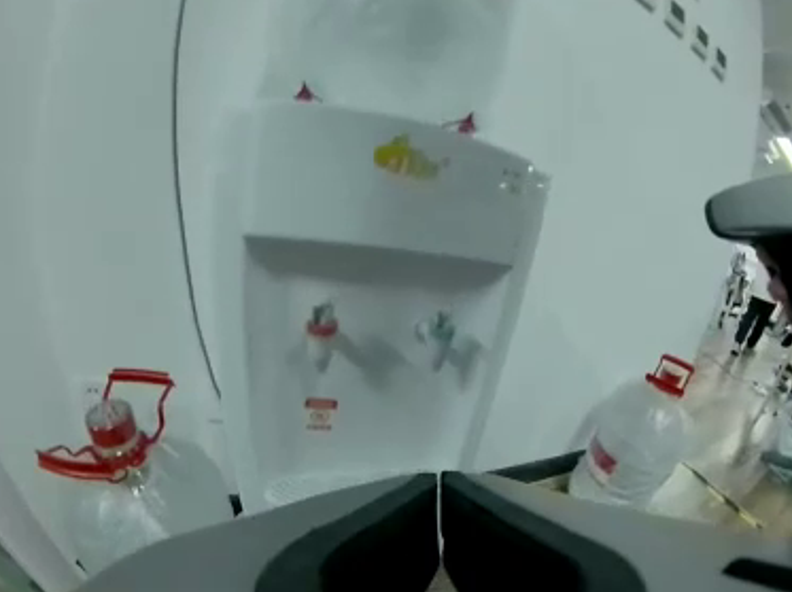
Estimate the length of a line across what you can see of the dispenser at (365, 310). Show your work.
Physical size ≈ 27.1 cm
Opposite edges: (230, 305), (515, 317)
Apparent size = √((515 - 230)² + (317 - 305)²) = 285 px
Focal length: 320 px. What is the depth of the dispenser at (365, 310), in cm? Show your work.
Depth = focal length × physical size / apparent size = 320 × 27.1 / 285 = 30.4 cm
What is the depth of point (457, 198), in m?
0.258
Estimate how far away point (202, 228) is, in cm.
39.8
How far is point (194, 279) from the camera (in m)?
0.419
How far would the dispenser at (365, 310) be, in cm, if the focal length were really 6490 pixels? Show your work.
Depth = focal length × physical size / apparent size = 6490 × 27.1 / 285 = 617.1 cm
